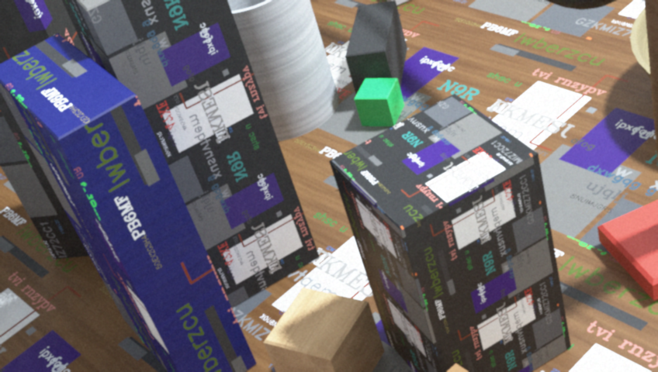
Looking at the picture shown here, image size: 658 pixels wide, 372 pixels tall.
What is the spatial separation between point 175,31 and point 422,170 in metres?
0.146

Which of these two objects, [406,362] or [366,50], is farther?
[366,50]

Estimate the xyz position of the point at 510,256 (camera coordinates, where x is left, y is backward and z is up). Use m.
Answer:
(-0.082, -0.473, -0.032)

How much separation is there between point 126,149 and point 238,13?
0.224 meters

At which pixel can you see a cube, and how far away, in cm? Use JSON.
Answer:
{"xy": [379, 102], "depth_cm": 70.2}

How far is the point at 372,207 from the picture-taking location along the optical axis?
45.5 centimetres

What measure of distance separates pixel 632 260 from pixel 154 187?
0.813 ft

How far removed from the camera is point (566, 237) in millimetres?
587

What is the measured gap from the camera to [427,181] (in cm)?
45.3

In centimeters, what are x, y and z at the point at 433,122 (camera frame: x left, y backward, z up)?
(-4.8, -48.5, 2.9)

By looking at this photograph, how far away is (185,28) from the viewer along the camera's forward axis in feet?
1.694

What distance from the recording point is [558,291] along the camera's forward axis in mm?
500

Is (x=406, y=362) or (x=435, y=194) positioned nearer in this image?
(x=435, y=194)

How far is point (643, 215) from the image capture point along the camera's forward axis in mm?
564

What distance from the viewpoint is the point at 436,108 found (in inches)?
19.42

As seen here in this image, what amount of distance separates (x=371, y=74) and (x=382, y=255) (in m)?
0.266

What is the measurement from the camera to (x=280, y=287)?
61.6 centimetres

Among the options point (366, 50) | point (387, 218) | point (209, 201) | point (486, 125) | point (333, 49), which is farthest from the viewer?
point (333, 49)
